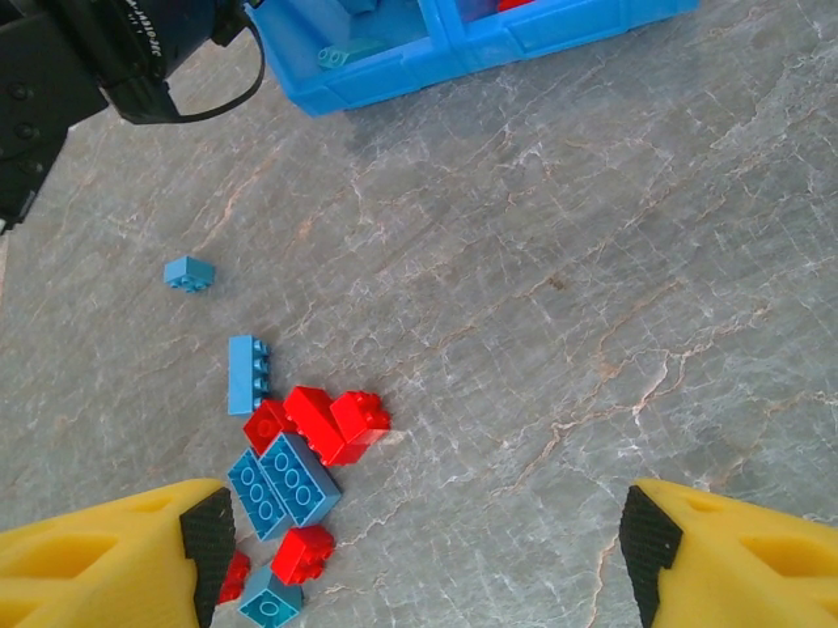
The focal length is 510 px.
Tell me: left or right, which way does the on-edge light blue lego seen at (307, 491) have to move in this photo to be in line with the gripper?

Right.

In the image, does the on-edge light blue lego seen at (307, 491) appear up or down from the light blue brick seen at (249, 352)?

Down.

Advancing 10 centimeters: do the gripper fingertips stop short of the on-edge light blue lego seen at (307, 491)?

Yes.

